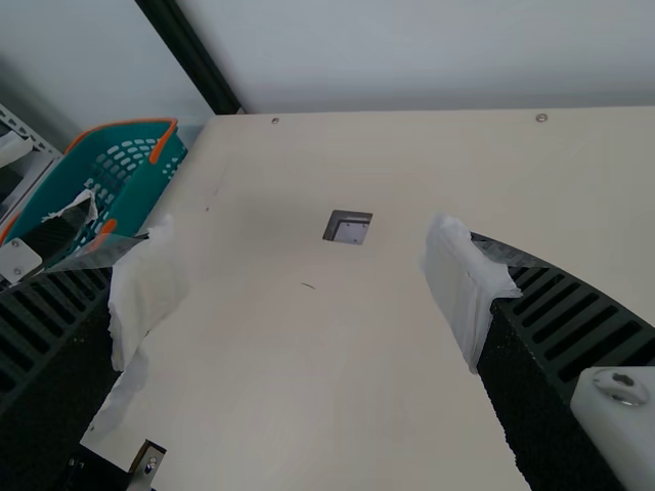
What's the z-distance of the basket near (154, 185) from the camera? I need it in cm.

Roughly 71.9 cm

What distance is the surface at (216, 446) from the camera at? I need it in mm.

Roughly 463 mm

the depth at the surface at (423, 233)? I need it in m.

Roughly 0.510 m

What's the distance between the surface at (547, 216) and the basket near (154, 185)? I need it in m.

Roughly 0.626 m

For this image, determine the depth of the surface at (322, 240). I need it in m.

Roughly 0.559 m

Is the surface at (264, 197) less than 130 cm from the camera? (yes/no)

Yes

